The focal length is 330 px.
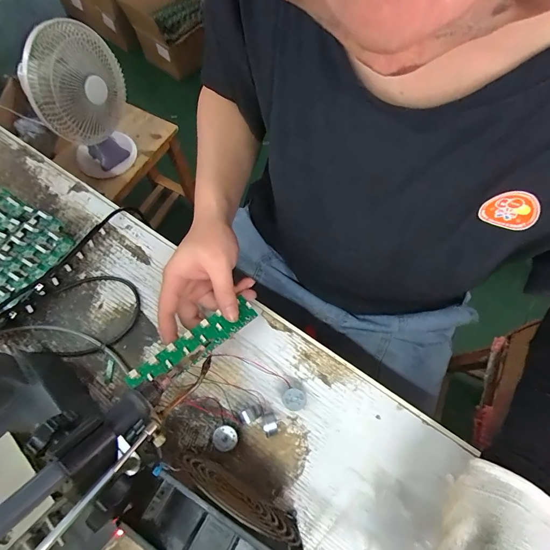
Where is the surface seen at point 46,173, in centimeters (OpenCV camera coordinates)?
(-31.5, -14.0, 45.0)

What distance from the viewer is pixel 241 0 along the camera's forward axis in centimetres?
27.5

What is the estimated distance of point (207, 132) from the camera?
0.424 m

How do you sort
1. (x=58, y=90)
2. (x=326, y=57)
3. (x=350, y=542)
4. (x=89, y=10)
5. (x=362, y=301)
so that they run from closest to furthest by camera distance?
(x=326, y=57)
(x=350, y=542)
(x=362, y=301)
(x=58, y=90)
(x=89, y=10)

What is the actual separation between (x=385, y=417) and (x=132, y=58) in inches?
65.47

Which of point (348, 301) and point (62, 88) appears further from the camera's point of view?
point (62, 88)

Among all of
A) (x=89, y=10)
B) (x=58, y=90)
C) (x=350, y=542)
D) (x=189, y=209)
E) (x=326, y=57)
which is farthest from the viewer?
(x=89, y=10)

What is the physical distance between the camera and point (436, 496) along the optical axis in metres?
0.306

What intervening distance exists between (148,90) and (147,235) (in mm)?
1303

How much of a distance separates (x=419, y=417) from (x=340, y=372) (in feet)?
0.297

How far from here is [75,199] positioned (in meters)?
0.441

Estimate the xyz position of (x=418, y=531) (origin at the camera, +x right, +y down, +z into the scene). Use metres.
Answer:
(0.129, 0.230, 0.293)

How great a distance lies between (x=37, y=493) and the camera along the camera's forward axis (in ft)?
0.579

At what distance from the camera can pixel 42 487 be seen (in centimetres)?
17.8

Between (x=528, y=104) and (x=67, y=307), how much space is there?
0.460m

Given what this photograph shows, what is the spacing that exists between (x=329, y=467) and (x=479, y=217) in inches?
10.58

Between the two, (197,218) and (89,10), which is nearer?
(197,218)

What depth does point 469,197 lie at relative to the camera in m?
0.262

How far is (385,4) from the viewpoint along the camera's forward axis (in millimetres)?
78

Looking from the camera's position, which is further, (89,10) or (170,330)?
(89,10)

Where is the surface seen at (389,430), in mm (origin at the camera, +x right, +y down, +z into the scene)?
(116, 158, 332)

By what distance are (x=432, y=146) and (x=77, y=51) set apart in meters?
0.671

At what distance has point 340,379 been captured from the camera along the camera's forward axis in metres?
0.352
